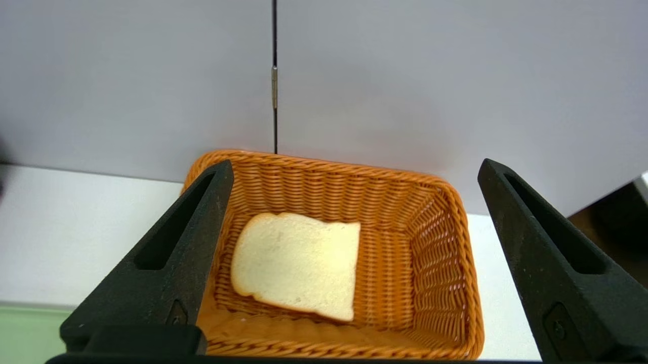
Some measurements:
Edge to edge, the bread spans 13.3 cm.
